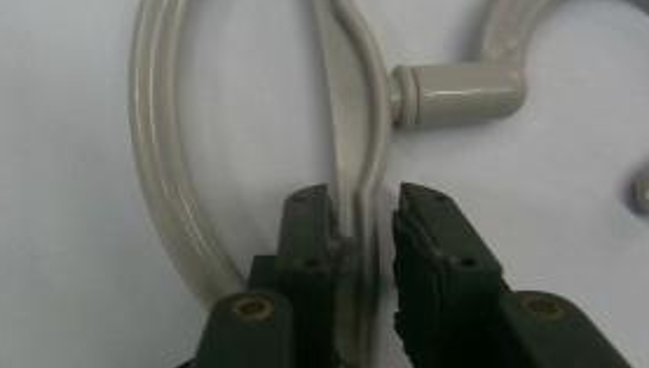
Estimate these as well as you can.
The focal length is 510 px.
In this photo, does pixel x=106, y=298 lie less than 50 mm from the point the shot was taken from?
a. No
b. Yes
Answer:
a.
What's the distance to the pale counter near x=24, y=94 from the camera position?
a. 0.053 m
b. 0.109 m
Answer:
b.
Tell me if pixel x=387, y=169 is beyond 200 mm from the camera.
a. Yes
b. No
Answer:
b.
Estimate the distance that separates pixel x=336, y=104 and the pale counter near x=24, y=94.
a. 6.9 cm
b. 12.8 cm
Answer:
a.
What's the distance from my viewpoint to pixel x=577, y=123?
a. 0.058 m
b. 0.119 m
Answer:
b.
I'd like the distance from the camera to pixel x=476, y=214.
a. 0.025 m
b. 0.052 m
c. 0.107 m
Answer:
c.
